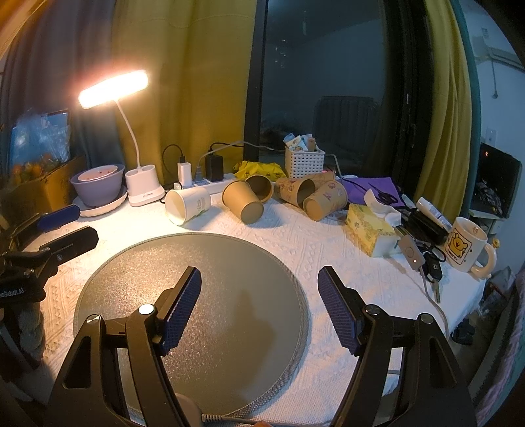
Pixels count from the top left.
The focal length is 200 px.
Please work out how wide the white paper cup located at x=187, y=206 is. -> 59mm
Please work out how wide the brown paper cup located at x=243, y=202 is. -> 56mm
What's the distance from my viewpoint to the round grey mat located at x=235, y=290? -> 246mm
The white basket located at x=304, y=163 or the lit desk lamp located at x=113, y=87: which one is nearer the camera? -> the lit desk lamp
